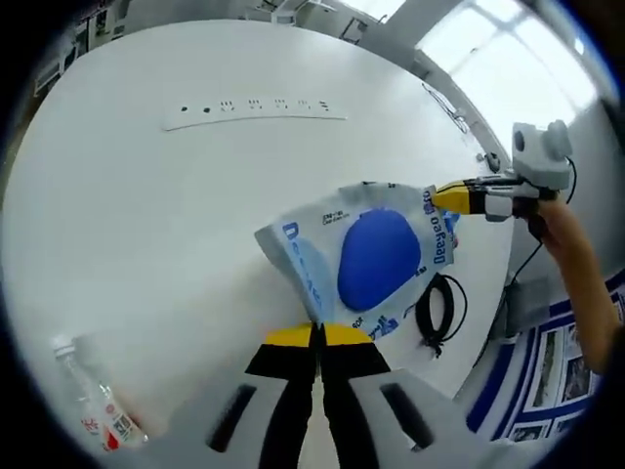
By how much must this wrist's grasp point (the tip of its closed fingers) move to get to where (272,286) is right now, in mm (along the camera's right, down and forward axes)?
(-39, -1, 57)

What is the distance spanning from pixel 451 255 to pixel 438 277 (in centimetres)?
7.9

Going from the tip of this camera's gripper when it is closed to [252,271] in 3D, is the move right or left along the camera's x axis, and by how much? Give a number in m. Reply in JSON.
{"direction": "left", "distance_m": 0.057}

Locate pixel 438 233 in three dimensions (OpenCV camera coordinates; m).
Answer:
(0.140, 0.001, 0.209)

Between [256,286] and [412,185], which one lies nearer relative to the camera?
[256,286]

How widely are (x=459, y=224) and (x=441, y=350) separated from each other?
11.28 inches

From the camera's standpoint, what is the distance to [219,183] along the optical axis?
0.624ft

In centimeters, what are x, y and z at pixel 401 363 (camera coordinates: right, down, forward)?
(10.8, 17.0, 21.0)

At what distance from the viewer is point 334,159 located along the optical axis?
27.3 centimetres

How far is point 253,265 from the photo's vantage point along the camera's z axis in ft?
0.589

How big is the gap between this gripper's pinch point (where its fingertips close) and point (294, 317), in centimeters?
6.5

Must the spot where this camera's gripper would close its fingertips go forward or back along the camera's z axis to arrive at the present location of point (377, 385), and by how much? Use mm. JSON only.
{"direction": "back", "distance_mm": 69}

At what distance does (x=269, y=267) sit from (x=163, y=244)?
10.3 cm

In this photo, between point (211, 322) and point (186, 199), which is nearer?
point (211, 322)

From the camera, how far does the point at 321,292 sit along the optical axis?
0.126 meters

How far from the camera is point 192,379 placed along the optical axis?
0.117m

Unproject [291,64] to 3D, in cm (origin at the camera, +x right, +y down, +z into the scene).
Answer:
(-5.8, -36.4, 33.6)

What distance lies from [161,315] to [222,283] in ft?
0.215

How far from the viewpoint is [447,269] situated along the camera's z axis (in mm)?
314

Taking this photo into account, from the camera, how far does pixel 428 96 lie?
0.814 m

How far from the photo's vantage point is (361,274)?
146mm

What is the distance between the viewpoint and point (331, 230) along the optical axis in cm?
13.8

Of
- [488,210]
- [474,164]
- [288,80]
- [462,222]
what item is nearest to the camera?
[488,210]

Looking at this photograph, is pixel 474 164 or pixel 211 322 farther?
pixel 474 164

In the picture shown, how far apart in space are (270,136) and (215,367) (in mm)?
263

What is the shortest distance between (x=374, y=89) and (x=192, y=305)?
61.8 centimetres

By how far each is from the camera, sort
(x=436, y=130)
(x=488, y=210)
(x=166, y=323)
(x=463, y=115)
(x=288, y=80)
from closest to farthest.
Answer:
(x=166, y=323)
(x=488, y=210)
(x=288, y=80)
(x=436, y=130)
(x=463, y=115)
